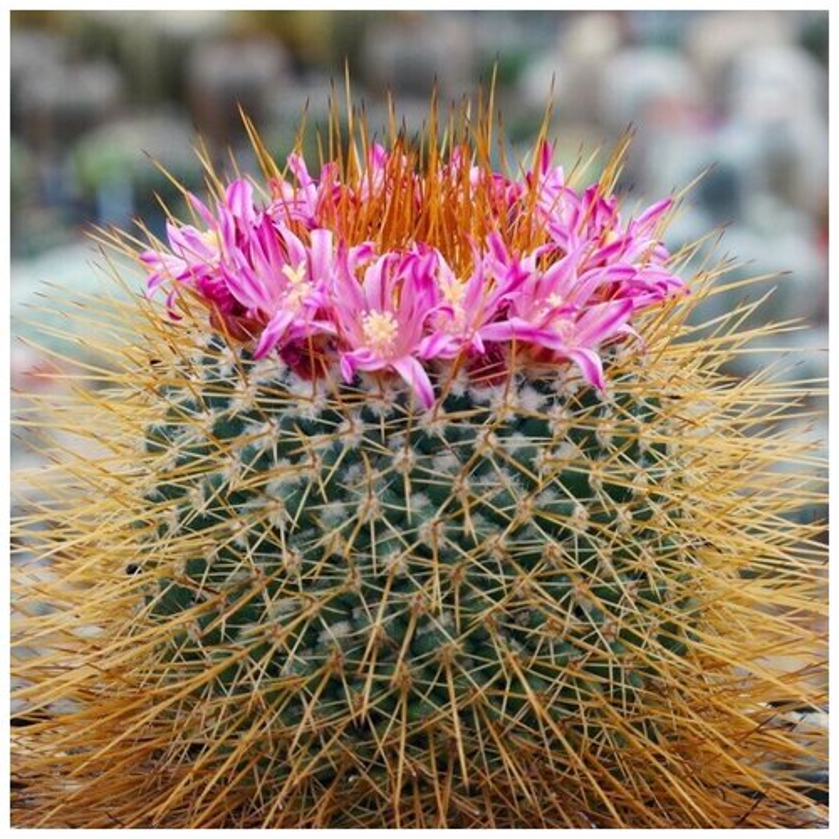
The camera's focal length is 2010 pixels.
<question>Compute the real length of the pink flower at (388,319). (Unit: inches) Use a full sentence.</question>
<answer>The object referred to as the pink flower at (388,319) is roughly 0.8 inches long.</answer>
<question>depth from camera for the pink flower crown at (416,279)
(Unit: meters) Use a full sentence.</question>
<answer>The pink flower crown at (416,279) lies at roughly 0.244 meters from the camera.</answer>
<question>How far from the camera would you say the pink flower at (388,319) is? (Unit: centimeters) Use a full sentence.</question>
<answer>The pink flower at (388,319) is at a depth of 24.6 centimeters.</answer>
